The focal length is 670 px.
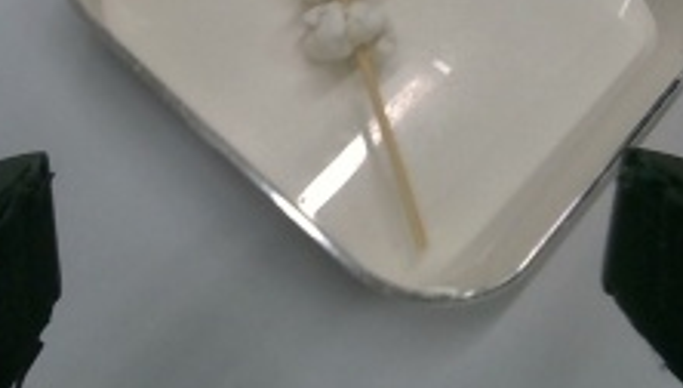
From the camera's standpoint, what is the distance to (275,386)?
0.497 ft

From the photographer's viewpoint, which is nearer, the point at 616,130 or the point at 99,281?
the point at 99,281

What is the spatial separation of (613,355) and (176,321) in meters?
0.10

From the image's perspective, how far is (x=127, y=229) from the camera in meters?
0.16

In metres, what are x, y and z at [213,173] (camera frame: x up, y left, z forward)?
(0.005, 0.033, 0.170)

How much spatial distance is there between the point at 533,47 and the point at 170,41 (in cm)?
10.7

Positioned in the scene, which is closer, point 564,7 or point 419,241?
point 419,241

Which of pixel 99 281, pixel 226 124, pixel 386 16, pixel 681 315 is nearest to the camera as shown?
pixel 681 315

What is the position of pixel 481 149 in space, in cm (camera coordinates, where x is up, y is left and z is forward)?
(1.2, -3.7, 18.6)

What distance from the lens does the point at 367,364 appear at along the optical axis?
6.20 inches

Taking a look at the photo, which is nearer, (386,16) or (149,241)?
(149,241)

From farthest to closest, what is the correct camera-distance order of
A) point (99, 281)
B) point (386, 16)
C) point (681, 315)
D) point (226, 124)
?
point (386, 16) > point (226, 124) > point (99, 281) > point (681, 315)

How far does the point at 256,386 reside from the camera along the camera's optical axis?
0.494 ft

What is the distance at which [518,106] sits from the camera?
7.63 inches

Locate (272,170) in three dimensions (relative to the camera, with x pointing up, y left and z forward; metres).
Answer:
(0.006, 0.018, 0.171)

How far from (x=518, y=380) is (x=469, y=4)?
110 millimetres

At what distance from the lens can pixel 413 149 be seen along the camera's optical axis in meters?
0.18

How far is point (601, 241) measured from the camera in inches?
7.19

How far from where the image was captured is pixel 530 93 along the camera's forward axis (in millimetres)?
197

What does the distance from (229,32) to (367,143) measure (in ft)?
0.17

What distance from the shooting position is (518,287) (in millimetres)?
172

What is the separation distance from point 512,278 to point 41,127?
0.399ft

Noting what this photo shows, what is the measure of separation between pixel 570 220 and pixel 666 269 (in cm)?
9.6
